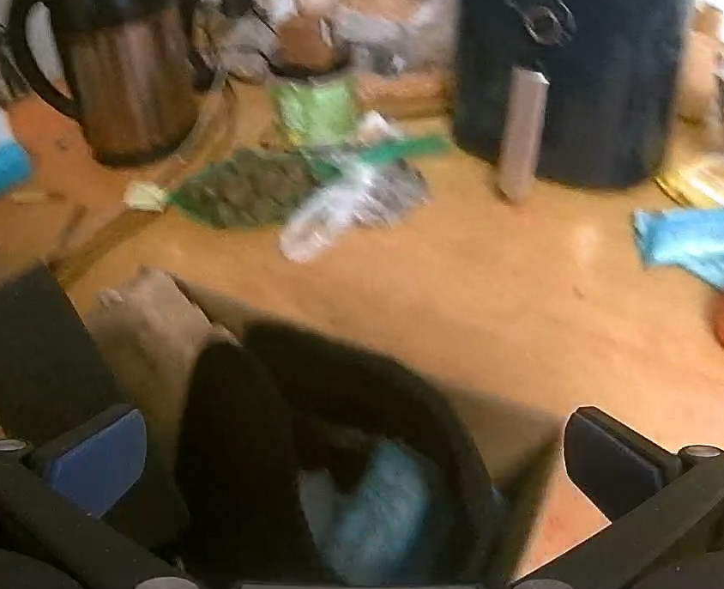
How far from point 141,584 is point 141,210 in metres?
0.646

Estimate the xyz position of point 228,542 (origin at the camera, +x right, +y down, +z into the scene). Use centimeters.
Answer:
(-4.5, 8.5, 20.6)

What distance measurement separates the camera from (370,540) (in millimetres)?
256

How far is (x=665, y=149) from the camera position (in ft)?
2.057

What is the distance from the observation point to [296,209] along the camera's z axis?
0.622 meters

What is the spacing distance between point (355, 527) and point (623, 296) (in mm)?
370

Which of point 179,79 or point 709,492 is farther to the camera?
point 179,79

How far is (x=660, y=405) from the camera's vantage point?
45.4 centimetres

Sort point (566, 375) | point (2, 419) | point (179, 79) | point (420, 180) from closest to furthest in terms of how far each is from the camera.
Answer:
1. point (2, 419)
2. point (566, 375)
3. point (420, 180)
4. point (179, 79)

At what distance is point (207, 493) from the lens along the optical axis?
0.217 meters

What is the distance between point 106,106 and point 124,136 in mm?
43

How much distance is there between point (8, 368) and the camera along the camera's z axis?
0.613ft

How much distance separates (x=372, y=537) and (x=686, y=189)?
526mm

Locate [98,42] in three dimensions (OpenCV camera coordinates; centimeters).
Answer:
(-28.9, -27.1, 62.1)

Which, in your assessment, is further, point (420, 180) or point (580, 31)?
point (420, 180)

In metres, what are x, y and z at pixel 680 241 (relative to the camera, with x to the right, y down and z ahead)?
(0.294, -0.045, 0.541)

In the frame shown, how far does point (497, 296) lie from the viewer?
0.547 m

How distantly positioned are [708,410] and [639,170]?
27.9 cm

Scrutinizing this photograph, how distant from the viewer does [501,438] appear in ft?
0.942

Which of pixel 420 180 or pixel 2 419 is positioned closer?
pixel 2 419

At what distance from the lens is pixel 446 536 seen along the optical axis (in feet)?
0.765

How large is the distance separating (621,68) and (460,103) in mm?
192

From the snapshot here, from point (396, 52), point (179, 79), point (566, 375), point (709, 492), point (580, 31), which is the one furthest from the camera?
point (396, 52)
